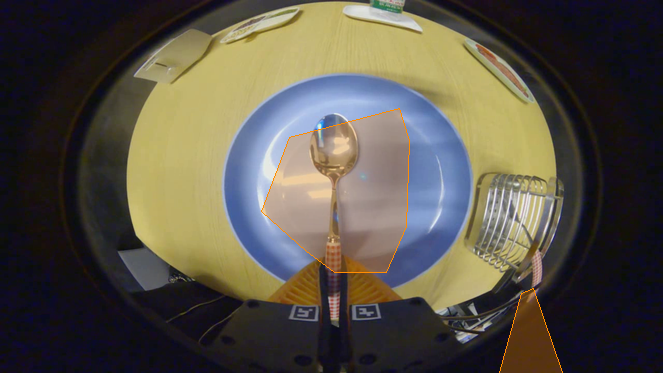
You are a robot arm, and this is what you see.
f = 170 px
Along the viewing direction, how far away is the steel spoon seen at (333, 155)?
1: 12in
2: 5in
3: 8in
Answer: 2: 5in
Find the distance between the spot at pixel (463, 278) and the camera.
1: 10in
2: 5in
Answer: 2: 5in
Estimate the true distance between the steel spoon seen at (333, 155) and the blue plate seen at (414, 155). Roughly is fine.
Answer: 3in
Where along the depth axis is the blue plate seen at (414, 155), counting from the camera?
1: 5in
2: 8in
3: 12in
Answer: 1: 5in
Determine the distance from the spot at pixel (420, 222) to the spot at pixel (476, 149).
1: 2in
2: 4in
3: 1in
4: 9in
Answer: 2: 4in
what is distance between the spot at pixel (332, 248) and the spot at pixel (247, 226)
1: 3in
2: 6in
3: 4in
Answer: 1: 3in
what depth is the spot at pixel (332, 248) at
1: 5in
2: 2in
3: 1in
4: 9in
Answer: 1: 5in
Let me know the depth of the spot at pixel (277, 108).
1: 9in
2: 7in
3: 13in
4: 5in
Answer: 4: 5in
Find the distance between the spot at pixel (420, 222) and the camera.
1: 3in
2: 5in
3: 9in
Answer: 2: 5in
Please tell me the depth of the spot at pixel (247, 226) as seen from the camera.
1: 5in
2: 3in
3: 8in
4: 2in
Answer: 1: 5in
